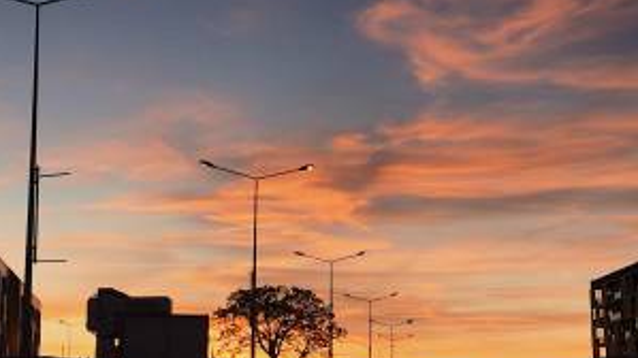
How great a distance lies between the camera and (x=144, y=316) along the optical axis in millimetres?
77823

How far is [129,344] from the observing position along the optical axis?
7666 cm

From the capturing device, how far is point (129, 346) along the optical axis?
76.6 meters

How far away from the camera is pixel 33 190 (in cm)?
3987

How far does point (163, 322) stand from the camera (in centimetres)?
7701

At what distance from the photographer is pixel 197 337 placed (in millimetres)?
76935
